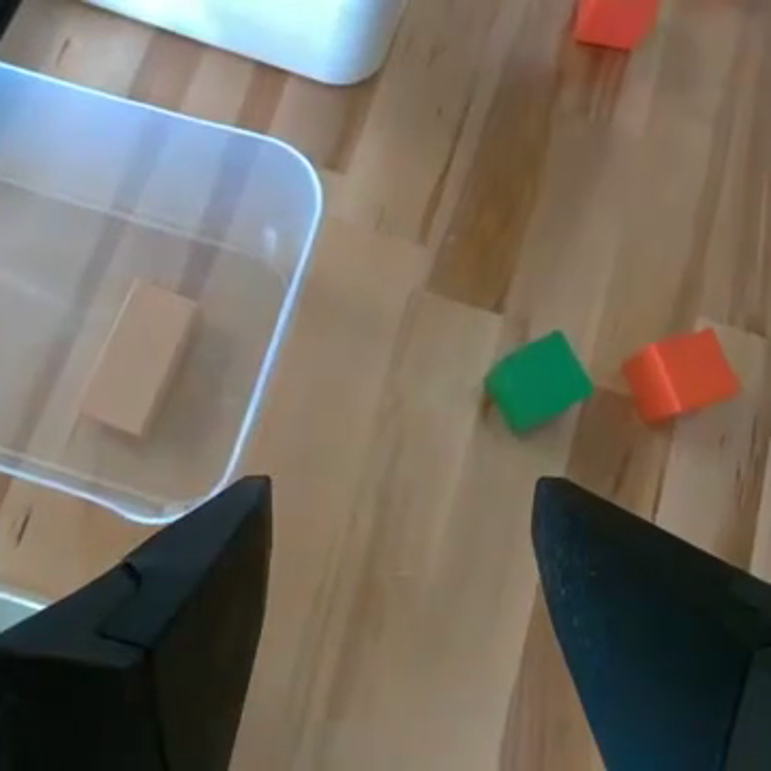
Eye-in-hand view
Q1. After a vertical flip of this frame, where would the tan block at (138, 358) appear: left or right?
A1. left

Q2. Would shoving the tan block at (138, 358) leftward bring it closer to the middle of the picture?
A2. no

